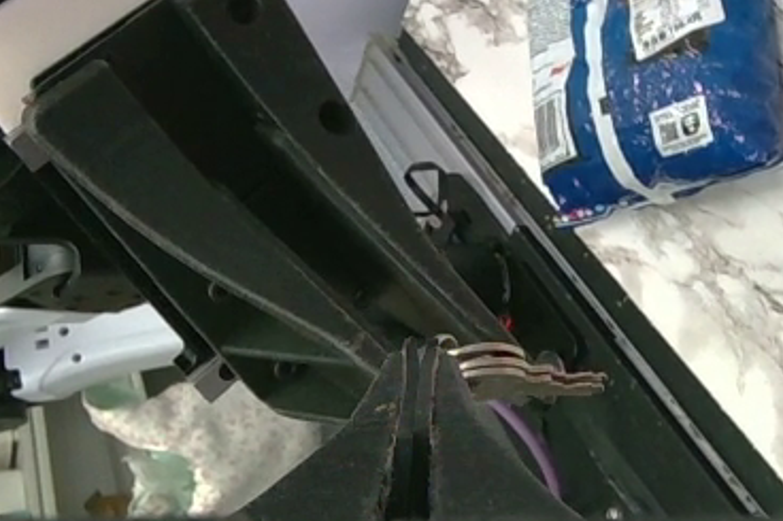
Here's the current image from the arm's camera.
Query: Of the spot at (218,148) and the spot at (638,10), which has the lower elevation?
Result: the spot at (638,10)
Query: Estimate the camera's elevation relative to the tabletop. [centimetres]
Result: 36.4cm
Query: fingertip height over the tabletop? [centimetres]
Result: 28.9cm
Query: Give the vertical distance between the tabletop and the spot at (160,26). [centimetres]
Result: 31.7cm
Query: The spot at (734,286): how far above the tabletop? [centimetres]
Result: 0.0cm
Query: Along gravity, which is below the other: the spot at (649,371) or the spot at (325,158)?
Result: the spot at (649,371)
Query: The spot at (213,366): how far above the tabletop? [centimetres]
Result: 29.8cm
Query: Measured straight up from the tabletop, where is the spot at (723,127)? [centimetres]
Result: 4.4cm
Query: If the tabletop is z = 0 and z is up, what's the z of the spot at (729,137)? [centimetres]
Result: 4.2cm
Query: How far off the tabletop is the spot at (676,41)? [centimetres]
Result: 4.7cm
